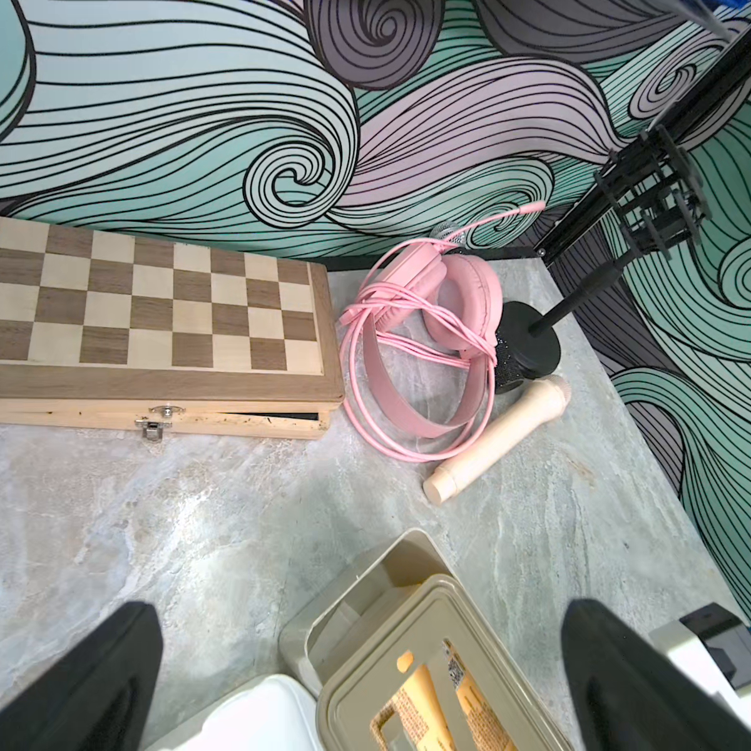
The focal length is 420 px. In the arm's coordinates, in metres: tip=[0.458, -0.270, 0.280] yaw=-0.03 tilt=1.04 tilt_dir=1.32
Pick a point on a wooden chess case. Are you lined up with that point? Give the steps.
Wooden chess case: pixel (44, 298)
Where the gripper would land if it went straight down: (230, 640)
Error right in the picture ≈ -0.171 m
Error up in the picture ≈ 0.203 m
Picture right, in the arm's axes = (cos(yaw), sin(yaw)) = (cos(-0.03), sin(-0.03)) = (1.000, -0.030)
Picture up, in the arm's axes = (-sin(yaw), cos(yaw)) = (0.030, 1.000)
Move = error right × picture right + error up × picture up = -0.171 × (1.000, -0.030) + 0.203 × (0.030, 1.000) = (-0.165, 0.208) m
Goal = tip + move = (0.458, -0.270) + (-0.165, 0.208) = (0.293, -0.062) m
Distance to move = √((-0.165)² + 0.208²) = 0.265 m
Lined up (within 0.02 m)? 0.265 ≥ 0.02, so no
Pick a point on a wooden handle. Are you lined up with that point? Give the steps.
Wooden handle: pixel (541, 405)
Where the gripper would land if it went straight down: (230, 640)
Error right in the picture ≈ 0.305 m
Error up in the picture ≈ 0.218 m
Picture right, in the arm's axes = (cos(yaw), sin(yaw)) = (cos(-0.03), sin(-0.03)) = (1.000, -0.030)
Picture up, in the arm's axes = (-sin(yaw), cos(yaw)) = (0.030, 1.000)
Move = error right × picture right + error up × picture up = 0.305 × (1.000, -0.030) + 0.218 × (0.030, 1.000) = (0.312, 0.209) m
Goal = tip + move = (0.458, -0.270) + (0.312, 0.209) = (0.770, -0.061) m
Distance to move = √(0.312² + 0.209²) = 0.376 m
Lined up (within 0.02 m)? 0.376 ≥ 0.02, so no
